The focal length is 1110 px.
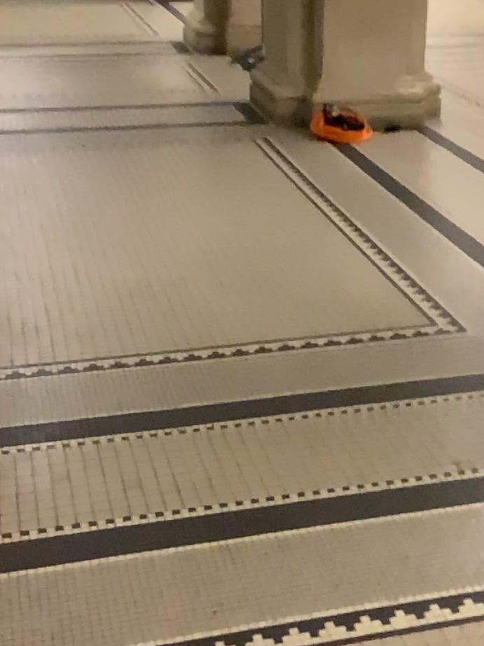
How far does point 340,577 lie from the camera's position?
249 centimetres

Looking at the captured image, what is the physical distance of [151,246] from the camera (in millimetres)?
4632

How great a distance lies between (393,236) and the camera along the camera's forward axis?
15.5 ft

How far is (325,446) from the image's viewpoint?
304 cm

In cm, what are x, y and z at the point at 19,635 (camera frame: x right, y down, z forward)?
(-46, 65, 233)

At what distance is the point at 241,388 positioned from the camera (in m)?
3.39

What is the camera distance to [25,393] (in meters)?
3.40

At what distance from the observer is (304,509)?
2743mm

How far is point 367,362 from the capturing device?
11.6ft

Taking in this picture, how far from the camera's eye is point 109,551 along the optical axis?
2.60 metres
